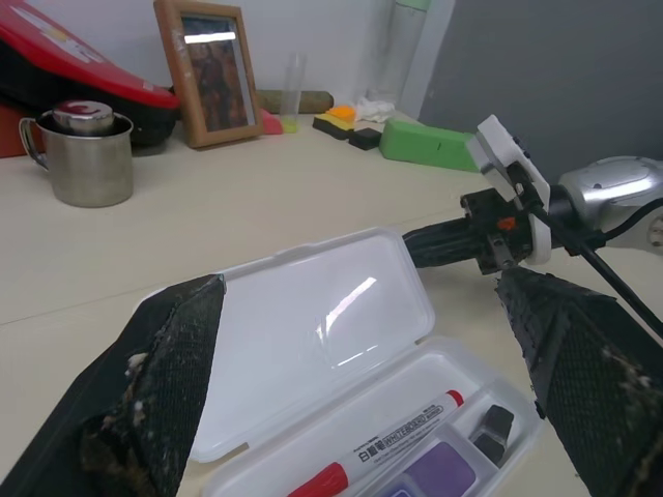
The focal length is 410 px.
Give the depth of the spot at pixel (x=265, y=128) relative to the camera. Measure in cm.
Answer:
66.4 cm
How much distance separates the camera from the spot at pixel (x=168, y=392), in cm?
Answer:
6.8 cm
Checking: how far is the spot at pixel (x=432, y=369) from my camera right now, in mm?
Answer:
294 mm
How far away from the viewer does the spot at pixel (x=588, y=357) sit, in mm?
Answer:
70 mm
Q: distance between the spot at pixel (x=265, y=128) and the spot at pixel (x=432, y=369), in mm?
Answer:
500 mm
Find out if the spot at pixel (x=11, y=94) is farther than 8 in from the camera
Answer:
Yes
